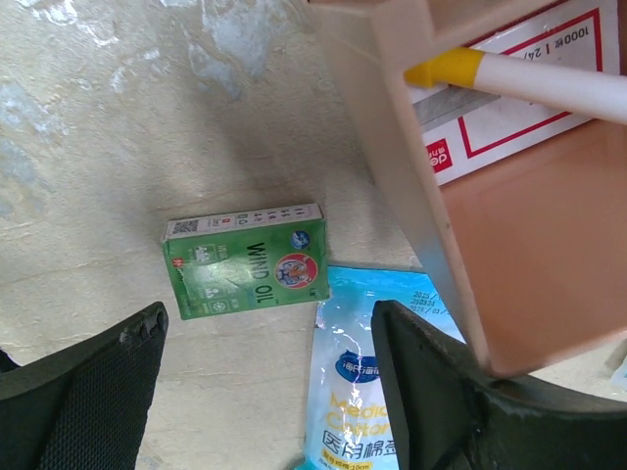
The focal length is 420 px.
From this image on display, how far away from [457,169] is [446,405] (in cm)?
7.4

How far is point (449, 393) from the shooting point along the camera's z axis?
3.64 inches

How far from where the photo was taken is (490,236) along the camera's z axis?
0.112 m

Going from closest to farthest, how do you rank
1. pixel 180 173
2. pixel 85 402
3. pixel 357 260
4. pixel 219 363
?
pixel 85 402, pixel 180 173, pixel 357 260, pixel 219 363

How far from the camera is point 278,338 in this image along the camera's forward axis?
0.612ft

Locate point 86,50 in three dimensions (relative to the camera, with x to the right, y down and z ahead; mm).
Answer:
(-68, -55, 123)

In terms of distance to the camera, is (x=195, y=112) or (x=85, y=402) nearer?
(x=85, y=402)

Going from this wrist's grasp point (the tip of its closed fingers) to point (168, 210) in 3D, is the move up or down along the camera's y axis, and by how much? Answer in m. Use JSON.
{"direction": "up", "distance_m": 0.035}

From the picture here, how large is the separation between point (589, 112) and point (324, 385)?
0.149 m

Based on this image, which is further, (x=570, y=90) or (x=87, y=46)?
(x=87, y=46)

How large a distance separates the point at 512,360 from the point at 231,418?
16.7cm

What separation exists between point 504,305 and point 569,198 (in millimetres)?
40

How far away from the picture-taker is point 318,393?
7.76 inches

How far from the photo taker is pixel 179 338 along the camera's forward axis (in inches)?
7.14

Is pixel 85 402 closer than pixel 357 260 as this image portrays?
Yes

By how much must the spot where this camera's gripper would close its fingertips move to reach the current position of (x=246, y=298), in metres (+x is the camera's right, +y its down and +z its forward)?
(-0.011, -0.004, 0.003)

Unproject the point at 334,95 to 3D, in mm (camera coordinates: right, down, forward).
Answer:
(7, -45, 137)

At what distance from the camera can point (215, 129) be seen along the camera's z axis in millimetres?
139

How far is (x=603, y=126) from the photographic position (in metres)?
0.128

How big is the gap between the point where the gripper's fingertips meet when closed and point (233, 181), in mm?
48

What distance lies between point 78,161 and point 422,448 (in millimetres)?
139

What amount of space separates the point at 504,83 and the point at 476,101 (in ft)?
0.083

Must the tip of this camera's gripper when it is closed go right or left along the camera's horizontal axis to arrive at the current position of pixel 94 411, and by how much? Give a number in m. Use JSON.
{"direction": "left", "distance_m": 0.037}

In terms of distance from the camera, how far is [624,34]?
123 millimetres

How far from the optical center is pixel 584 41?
120 mm

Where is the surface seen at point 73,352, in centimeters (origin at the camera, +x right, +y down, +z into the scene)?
(-5.6, 2.7, 9.6)

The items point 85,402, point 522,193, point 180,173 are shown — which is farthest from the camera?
point 180,173
